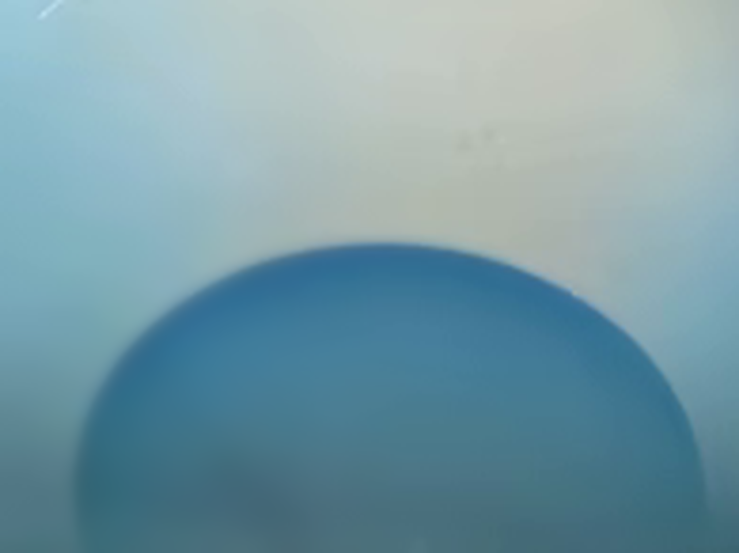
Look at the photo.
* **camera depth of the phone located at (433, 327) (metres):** 0.074
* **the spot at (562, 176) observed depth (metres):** 0.070
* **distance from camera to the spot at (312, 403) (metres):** 0.077
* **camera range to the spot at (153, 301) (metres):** 0.074
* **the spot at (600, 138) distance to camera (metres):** 0.069
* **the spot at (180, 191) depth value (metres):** 0.071
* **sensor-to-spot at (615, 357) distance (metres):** 0.075
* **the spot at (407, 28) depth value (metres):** 0.067
